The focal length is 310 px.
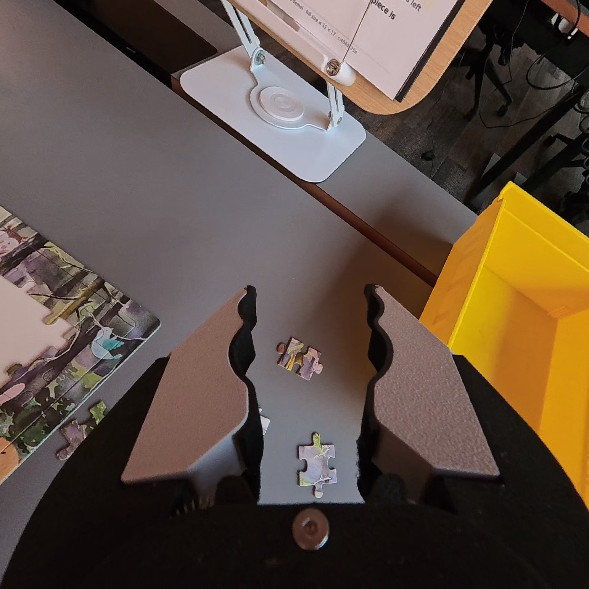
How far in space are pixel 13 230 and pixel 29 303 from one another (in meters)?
0.071

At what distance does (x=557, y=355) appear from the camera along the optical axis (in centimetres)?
36.9

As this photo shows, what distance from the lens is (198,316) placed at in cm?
29.5

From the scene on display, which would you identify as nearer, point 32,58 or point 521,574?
point 521,574

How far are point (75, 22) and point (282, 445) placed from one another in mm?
551

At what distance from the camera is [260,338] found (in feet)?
0.980

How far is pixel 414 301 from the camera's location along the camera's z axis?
36.5 cm

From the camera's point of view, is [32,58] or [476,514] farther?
[32,58]

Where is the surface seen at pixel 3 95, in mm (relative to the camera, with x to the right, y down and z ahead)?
(-291, -198, 350)

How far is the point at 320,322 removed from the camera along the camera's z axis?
322 millimetres

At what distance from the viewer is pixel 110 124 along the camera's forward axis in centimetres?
36.7

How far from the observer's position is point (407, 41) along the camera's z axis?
9.93 inches

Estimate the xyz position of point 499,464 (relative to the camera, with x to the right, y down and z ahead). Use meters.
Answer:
(0.043, 0.035, 0.058)

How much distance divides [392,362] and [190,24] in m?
0.590

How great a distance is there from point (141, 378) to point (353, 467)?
0.801 feet

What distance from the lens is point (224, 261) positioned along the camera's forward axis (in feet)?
1.072

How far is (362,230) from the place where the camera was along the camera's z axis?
40.9 cm

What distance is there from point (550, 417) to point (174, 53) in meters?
0.653

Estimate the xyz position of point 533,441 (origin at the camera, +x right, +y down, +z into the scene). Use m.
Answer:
(0.053, 0.033, 0.062)

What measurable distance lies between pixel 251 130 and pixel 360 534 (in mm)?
447
